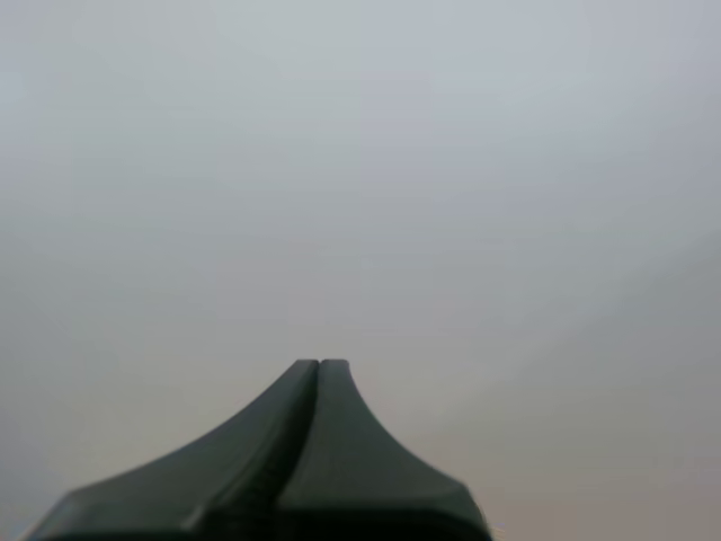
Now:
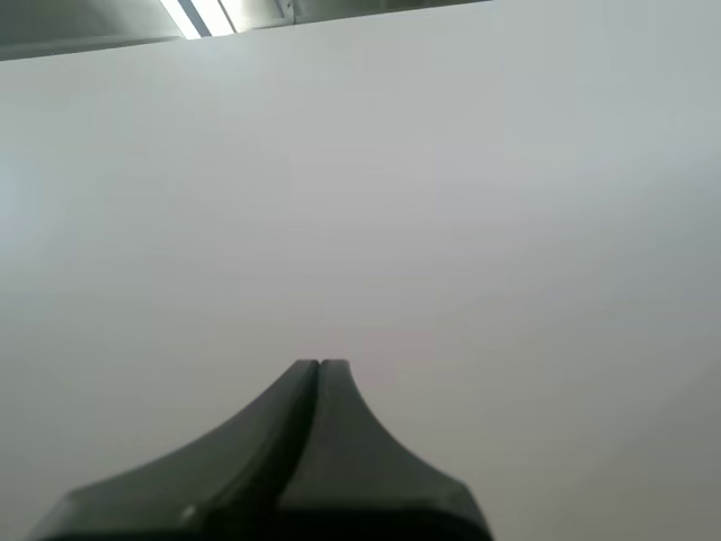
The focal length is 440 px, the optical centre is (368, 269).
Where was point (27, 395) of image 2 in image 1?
out of view
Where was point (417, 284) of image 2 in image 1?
[421, 110]
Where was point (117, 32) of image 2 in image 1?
out of view
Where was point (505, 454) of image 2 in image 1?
[490, 301]
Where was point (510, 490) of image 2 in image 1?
[491, 337]
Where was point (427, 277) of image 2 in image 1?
[433, 103]
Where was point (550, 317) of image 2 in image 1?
[560, 161]
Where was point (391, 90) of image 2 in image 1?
out of view
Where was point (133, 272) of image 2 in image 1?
[101, 66]
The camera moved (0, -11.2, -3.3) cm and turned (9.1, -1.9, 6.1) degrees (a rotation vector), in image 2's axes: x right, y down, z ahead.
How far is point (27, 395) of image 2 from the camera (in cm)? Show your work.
In image 1: out of view, so can't triangulate
Depth: about 52.4 cm
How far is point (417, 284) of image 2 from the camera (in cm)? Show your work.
In image 1: (421, 110)
Lens distortion: small
With the camera's turn undone = (421, 110) rotated by (-9.1, 1.9, -6.1) degrees = (420, 180)
Parallax in y = 180 - 284 = -104 px
Pixels from centre = 180 - 269 = -89 px
Depth = (focal length * move down - pixels from centre * move ahead) / parallax = (440 * (-11.2) - (-89) * (-3.3)) / (-104) = (-4928 - 293.7) / (-104) = -5221.7 / (-104) = 50.2 cm
